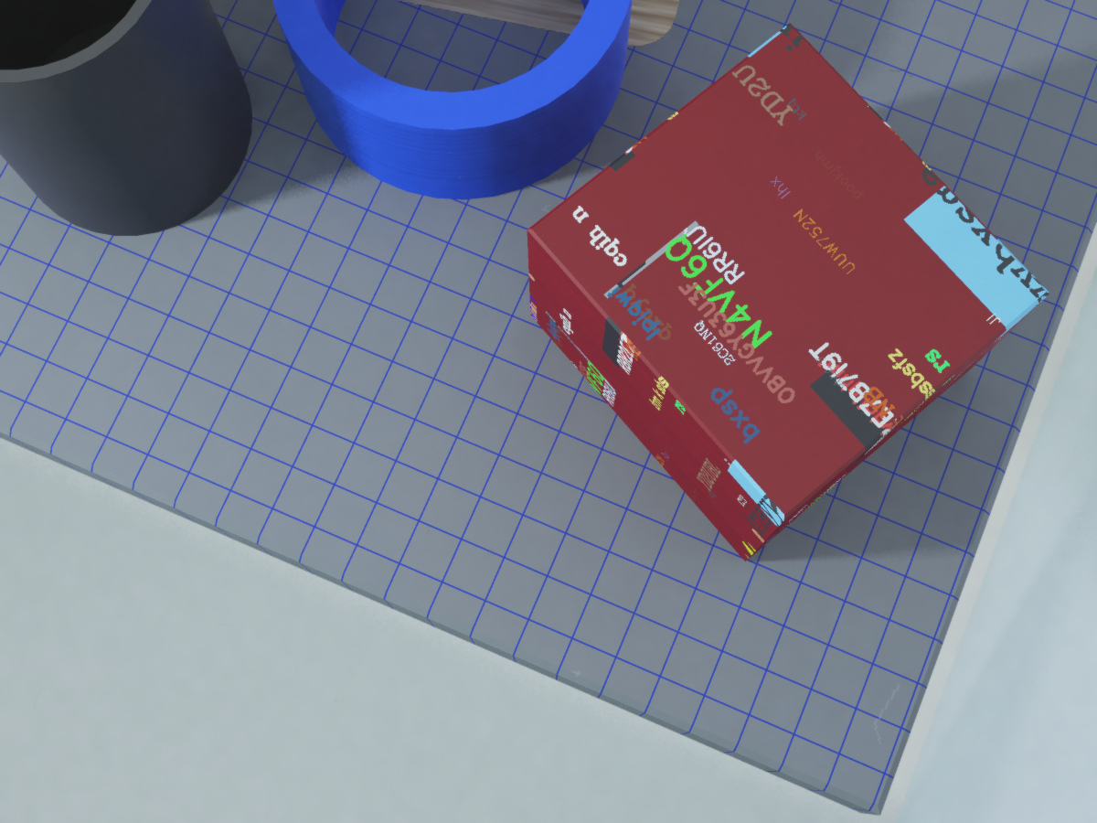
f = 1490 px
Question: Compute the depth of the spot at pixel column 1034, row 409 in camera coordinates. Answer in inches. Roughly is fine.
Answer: roughly 46 in

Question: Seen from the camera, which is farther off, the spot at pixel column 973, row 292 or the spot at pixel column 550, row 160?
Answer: the spot at pixel column 550, row 160

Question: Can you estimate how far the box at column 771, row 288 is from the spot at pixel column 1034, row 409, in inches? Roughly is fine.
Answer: roughly 35 in

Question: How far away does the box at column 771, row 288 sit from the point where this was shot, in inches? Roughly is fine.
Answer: roughly 14 in

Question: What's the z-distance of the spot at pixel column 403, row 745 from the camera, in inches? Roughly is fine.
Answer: roughly 43 in

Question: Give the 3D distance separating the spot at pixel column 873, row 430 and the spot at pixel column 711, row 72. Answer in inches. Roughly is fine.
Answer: roughly 6 in

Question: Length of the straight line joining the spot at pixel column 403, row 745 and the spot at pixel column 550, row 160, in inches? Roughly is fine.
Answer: roughly 30 in

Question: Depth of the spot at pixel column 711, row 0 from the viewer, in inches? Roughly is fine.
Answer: roughly 17 in

